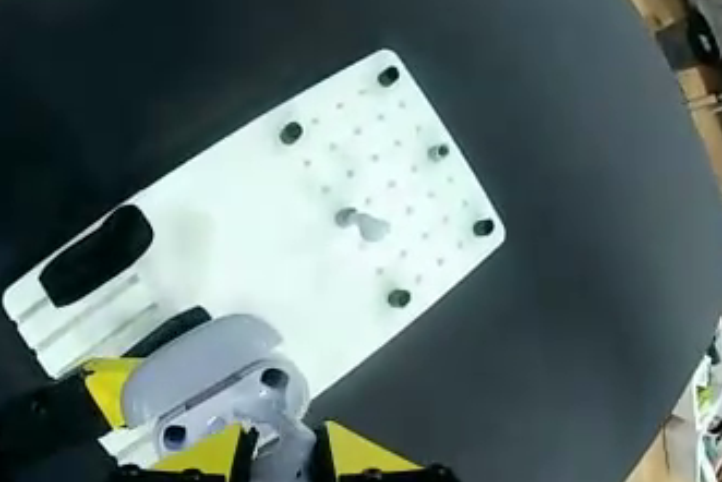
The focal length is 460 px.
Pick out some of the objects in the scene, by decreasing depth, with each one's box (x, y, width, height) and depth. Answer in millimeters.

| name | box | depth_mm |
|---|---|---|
| white perforated board | [4, 50, 502, 347] | 272 |
| black oval object | [39, 205, 114, 100] | 218 |

